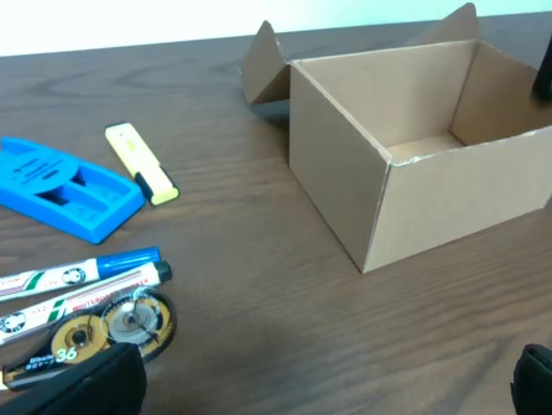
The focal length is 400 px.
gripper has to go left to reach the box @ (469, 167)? nope
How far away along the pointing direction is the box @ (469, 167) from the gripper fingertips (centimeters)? 17.2 centimeters from the fingertips.
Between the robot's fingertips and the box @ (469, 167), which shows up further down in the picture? The robot's fingertips are further down in the picture.
